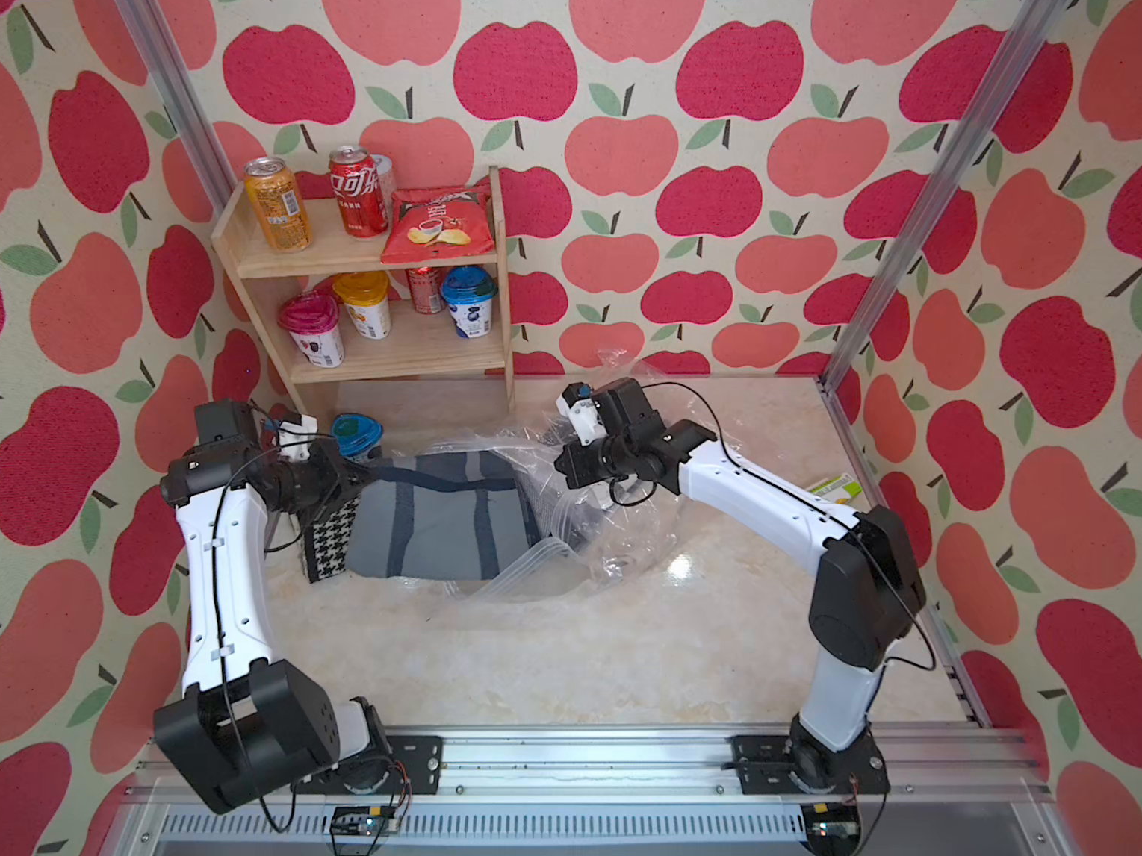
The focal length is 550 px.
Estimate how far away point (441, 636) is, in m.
0.88
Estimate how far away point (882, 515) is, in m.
0.50
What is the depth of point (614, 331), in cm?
118.4
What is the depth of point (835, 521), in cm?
50.7
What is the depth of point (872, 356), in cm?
112.3
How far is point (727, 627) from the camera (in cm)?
89.0
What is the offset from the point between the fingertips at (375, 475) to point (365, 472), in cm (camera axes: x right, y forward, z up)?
-0.8, -1.6, 0.5
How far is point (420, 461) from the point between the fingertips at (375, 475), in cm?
7.2
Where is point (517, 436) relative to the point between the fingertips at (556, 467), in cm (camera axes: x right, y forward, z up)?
-6.1, 1.4, 5.0
